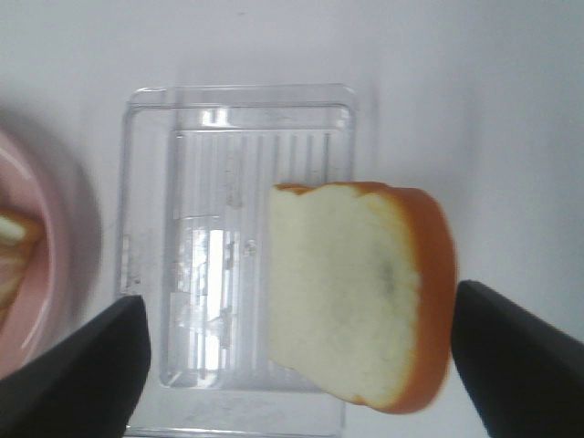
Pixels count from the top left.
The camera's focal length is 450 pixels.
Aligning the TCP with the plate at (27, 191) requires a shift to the left.
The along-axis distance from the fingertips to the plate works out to 7.6 inches.
